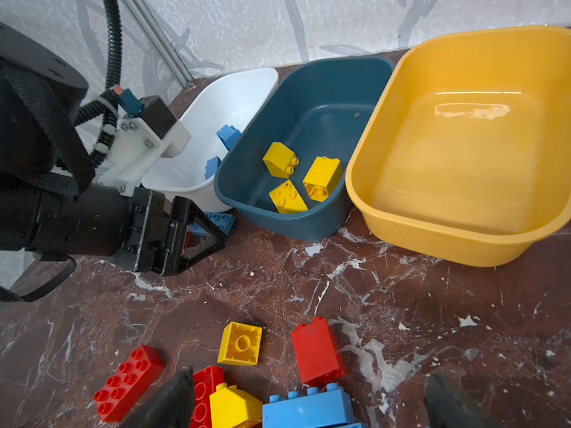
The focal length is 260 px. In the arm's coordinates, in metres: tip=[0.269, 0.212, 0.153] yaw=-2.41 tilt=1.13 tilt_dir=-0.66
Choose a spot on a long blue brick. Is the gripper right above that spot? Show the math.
Long blue brick: at (319, 410)
Going straight down, the gripper lands at: (367, 413)
Error right in the picture ≈ -0.029 m
Error up in the picture ≈ 0.001 m
Picture right, in the arm's axes = (cos(yaw), sin(yaw)) = (cos(-2.41), sin(-2.41)) = (-0.744, -0.668)
Picture up, in the arm's axes = (-sin(yaw), cos(yaw)) = (0.668, -0.744)
Move = error right × picture right + error up × picture up = -0.029 × (-0.744, -0.668) + 0.001 × (0.668, -0.744) = (0.022, 0.019) m
Target = tip + move = (0.269, 0.212) + (0.022, 0.019) = (0.291, 0.231) m
Length of the move = √(0.022² + 0.019²) = 0.029 m
Lined up (within 0.02 m)? 0.029 ≥ 0.02, so no
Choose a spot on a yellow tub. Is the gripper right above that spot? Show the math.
Yellow tub: at (467, 164)
Going straight down, the gripper lands at: (367, 413)
Error right in the picture ≈ 0.138 m
Error up in the picture ≈ 0.207 m
Picture right, in the arm's axes = (cos(yaw), sin(yaw)) = (cos(-2.41), sin(-2.41)) = (-0.744, -0.668)
Picture up, in the arm's axes = (-sin(yaw), cos(yaw)) = (0.668, -0.744)
Move = error right × picture right + error up × picture up = 0.138 × (-0.744, -0.668) + 0.207 × (0.668, -0.744) = (0.036, -0.246) m
Target = tip + move = (0.269, 0.212) + (0.036, -0.246) = (0.305, -0.034) m
Length of the move = √(0.036² + (-0.246)²) = 0.249 m
Lined up (within 0.02 m)? 0.249 ≥ 0.02, so no
